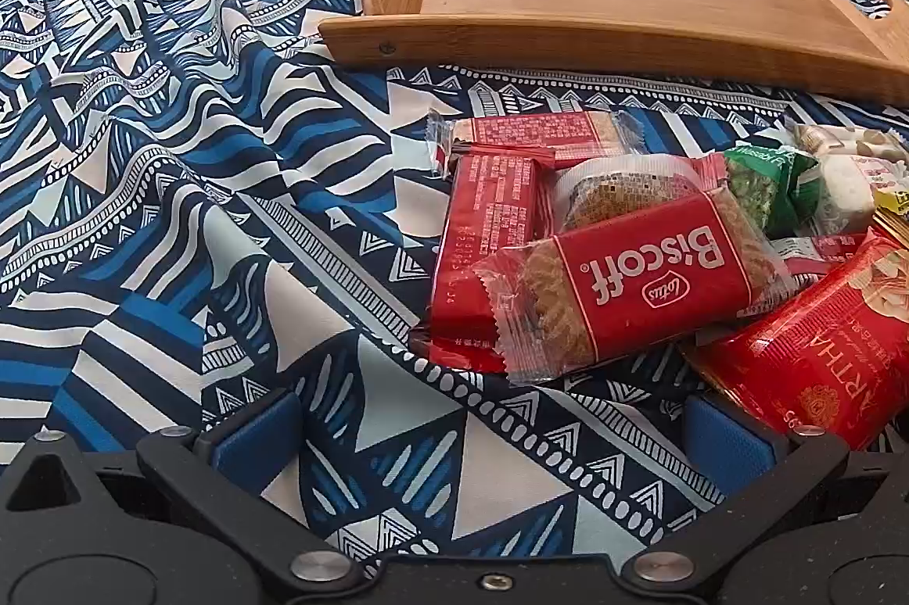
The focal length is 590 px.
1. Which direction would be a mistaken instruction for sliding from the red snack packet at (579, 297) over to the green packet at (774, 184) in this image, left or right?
Left
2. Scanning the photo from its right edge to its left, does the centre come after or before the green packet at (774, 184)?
After
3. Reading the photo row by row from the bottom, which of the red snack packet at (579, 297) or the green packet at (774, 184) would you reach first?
The red snack packet
